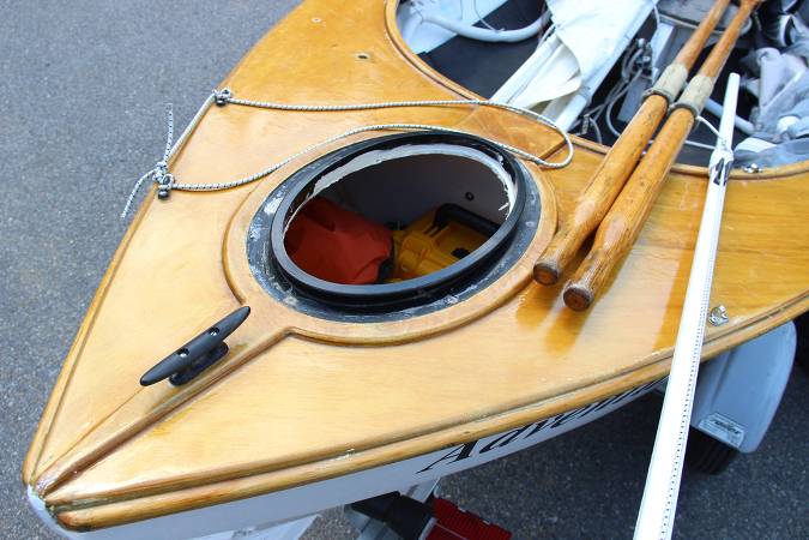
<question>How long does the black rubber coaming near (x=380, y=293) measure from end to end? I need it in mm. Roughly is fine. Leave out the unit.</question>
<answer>295</answer>
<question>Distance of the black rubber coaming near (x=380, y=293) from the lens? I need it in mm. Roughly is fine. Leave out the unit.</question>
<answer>974</answer>
